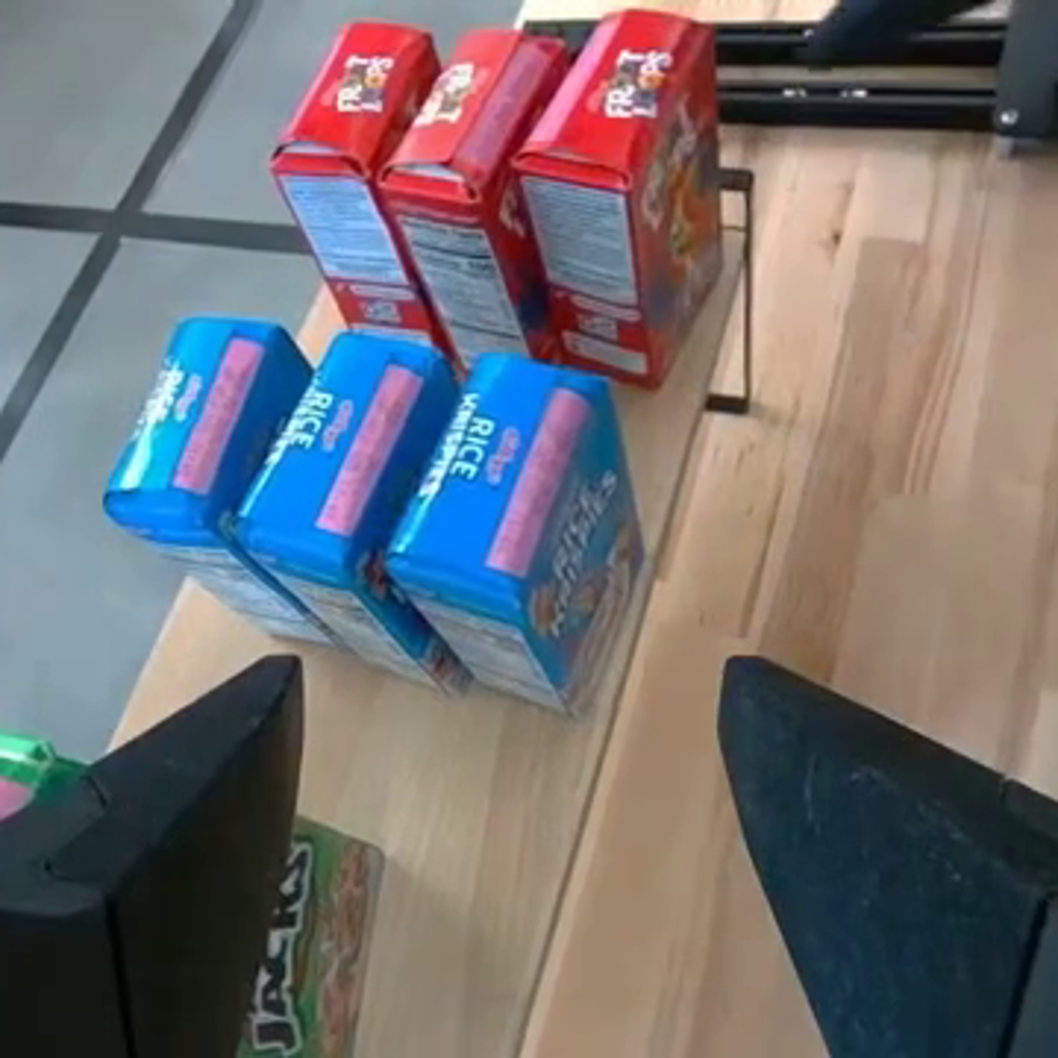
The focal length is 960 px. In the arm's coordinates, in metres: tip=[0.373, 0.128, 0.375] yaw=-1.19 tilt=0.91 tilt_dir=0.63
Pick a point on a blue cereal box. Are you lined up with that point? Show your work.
Blue cereal box: at (512, 559)
Going straight down, the gripper lands at: (725, 980)
Error right in the image ≈ -0.026 m
Error up in the image ≈ 0.078 m
Image right, in the arm's axes = (cos(yaw), sin(yaw)) = (cos(-1.19), sin(-1.19)) = (0.372, -0.928)
Image up, in the arm's axes = (-sin(yaw), cos(yaw)) = (0.928, 0.372)
Move = error right * image right + error up * image up = -0.026 * (0.372, -0.928) + 0.078 * (0.928, 0.372) = (0.063, 0.053) m
New position = tip + move = (0.373, 0.128) + (0.063, 0.053) = (0.436, 0.181) m
Distance to move = sqrt(0.063^2 + 0.053^2) = 0.082 m
Lined up (within 0.02 m)? 0.082 >= 0.02, so no
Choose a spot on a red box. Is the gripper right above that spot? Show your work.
Red box: at (448, 189)
Going straight down, the gripper lands at: (725, 980)
Error right in the image ≈ -0.040 m
Error up in the image ≈ 0.217 m
Image right, in the arm's axes = (cos(yaw), sin(yaw)) = (cos(-1.19), sin(-1.19)) = (0.372, -0.928)
Image up, in the arm's axes = (-sin(yaw), cos(yaw)) = (0.928, 0.372)
Move = error right * image right + error up * image up = -0.040 * (0.372, -0.928) + 0.217 * (0.928, 0.372) = (0.186, 0.118) m
New position = tip + move = (0.373, 0.128) + (0.186, 0.118) = (0.559, 0.246) m
Distance to move = sqrt(0.186^2 + 0.118^2) = 0.220 m
Lined up (within 0.02 m)? 0.220 >= 0.02, so no
